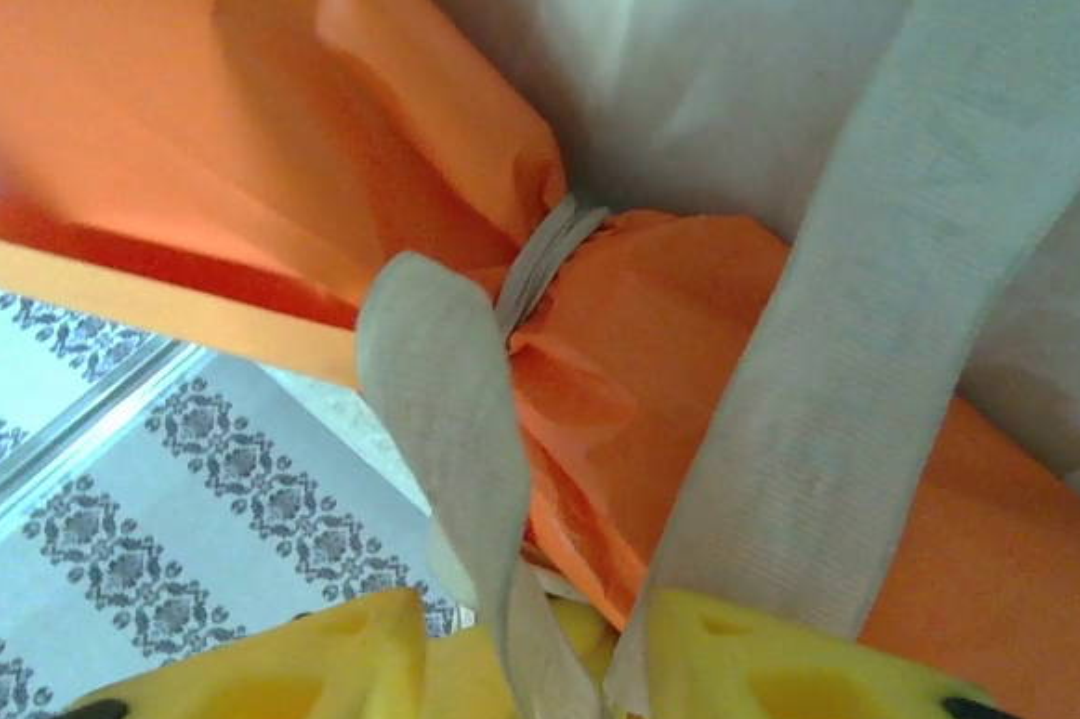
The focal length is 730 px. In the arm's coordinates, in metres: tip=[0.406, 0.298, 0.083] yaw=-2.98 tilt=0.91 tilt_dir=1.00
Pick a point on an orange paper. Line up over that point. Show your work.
Orange paper: pixel (205, 93)
Spot straight below the gripper: (606, 534)
Offset right in the picture ~ -0.062 m
Offset up in the picture ~ 0.040 m
Picture right, in the arm's axes = (cos(yaw), sin(yaw)) = (cos(-2.98), sin(-2.98)) = (-0.987, -0.161)
Picture up, in the arm's axes = (-sin(yaw), cos(yaw)) = (0.161, -0.987)
Move = offset right * picture right + offset up * picture up = -0.062 * (-0.987, -0.161) + 0.040 * (0.161, -0.987) = (0.068, -0.029) m
Target = tip + move = (0.406, 0.298) + (0.068, -0.029) = (0.474, 0.269) m
Length of the move = sqrt(0.068**2 + (-0.029)**2) = 0.074 m
Already lined up (within 0.02 m)? 0.074 >= 0.02, so no
